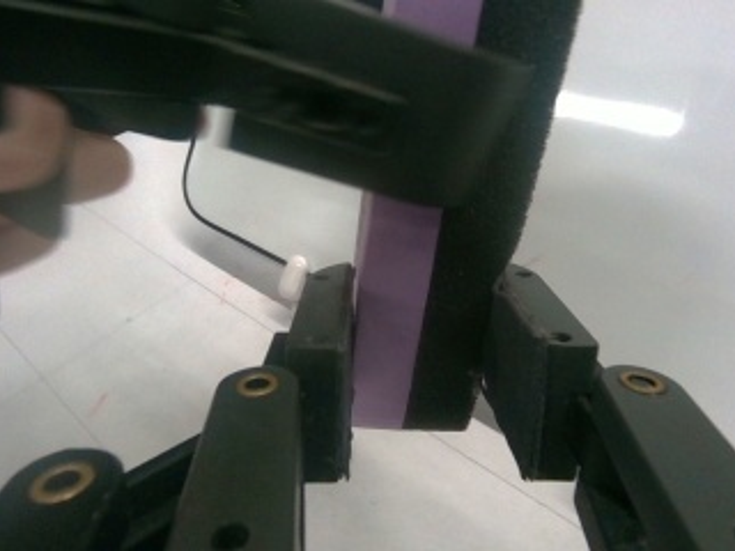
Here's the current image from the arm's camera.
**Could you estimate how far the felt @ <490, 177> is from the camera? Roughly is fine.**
In this image, the depth of the felt @ <490, 177> is roughly 0.09 meters.

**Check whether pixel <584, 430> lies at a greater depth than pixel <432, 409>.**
No

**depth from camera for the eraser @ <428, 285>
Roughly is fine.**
The range from the camera to the eraser @ <428, 285> is 0.09 meters.

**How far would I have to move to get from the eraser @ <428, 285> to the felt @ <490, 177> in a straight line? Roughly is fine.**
The distance from the eraser @ <428, 285> to the felt @ <490, 177> is 0.02 meters.

